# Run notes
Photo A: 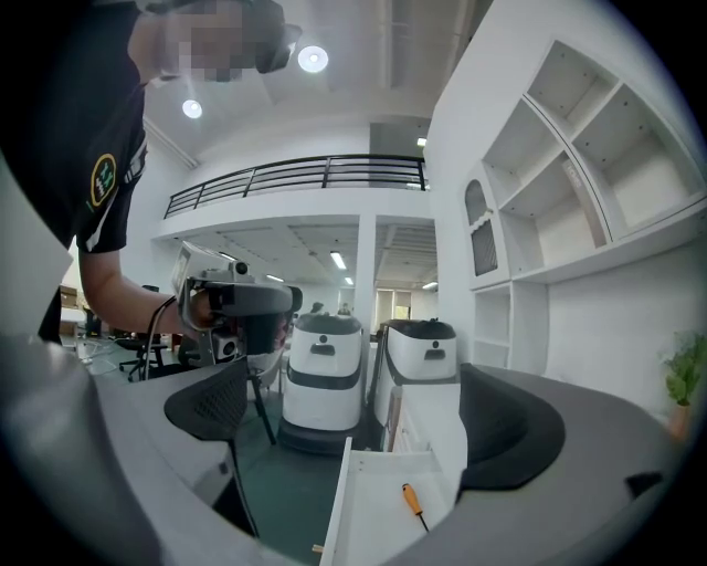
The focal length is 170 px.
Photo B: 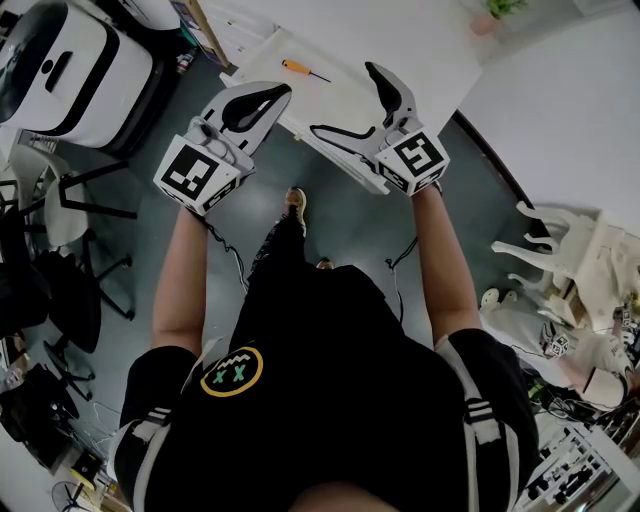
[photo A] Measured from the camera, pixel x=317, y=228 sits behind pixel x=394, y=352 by 169 cm.
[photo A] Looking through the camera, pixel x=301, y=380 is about 106 cm away.
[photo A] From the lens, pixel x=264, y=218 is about 217 cm away.
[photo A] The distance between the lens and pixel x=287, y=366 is 113 cm.
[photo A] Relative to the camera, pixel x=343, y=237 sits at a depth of 315 cm.
